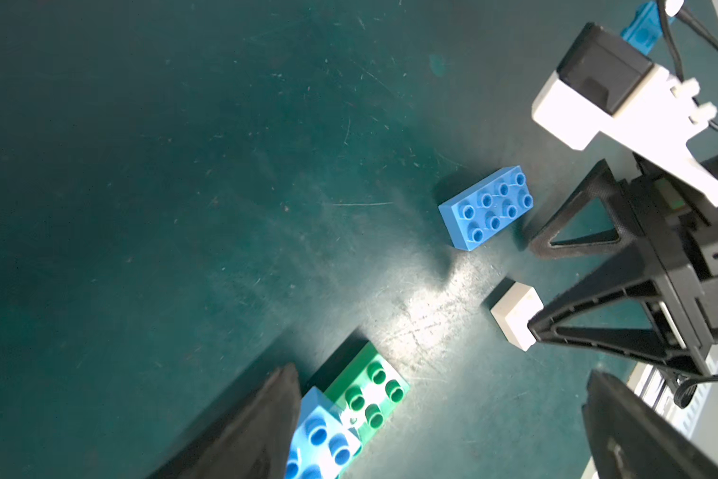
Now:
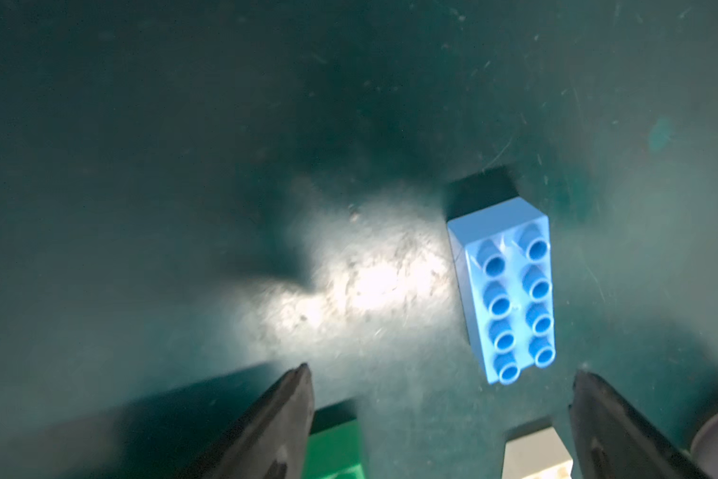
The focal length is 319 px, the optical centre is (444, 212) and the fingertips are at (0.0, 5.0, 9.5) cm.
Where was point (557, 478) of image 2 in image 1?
[528, 301]
